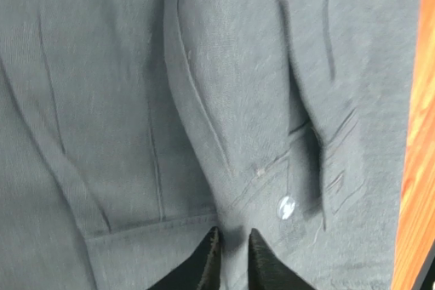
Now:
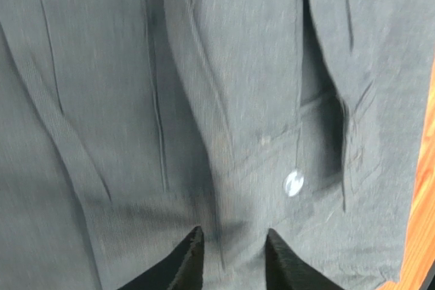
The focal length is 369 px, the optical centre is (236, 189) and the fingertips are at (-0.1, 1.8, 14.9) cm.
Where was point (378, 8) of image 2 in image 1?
[357, 41]
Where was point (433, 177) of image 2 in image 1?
[415, 185]
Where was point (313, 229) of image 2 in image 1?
[305, 248]
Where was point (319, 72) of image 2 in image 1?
[300, 105]
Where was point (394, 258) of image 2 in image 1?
[384, 273]
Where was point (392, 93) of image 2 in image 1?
[374, 117]
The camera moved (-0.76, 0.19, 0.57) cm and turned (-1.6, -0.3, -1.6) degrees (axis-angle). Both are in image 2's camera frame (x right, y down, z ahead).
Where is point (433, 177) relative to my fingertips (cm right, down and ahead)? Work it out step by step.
Match in image 1: (415, 185)
Lens distortion: small
Corrected for the turn = (415, 185) rotated by (1.6, 0.3, 1.6) degrees = (418, 180)
Disparity in x = 418 - 433 = -15 px
Pixels from centre = 418 - 236 = 182 px
Depth = (focal length × move right - pixels from centre × move ahead) / disparity = (369 × (-0.76) - 182 × 0.57) / (-15) = (-280.44 - 103.74) / (-15) = -384.18 / (-15) = 25.6 cm
Right of the camera = (x - centre x) × depth / focal length = (433 - 236) × 25.6 / 369 = 13.7 cm
Down from the camera = (y - centre y) × depth / focal length = (177 - 189) × 25.6 / 369 = -0.8 cm
From the fingertips = (right, down, depth) - fingertips = (13.7, -0.8, 25.6) - (-0.1, 1.8, 14.9) = (13.8, -2.6, 10.7) cm
Between the fingers? no
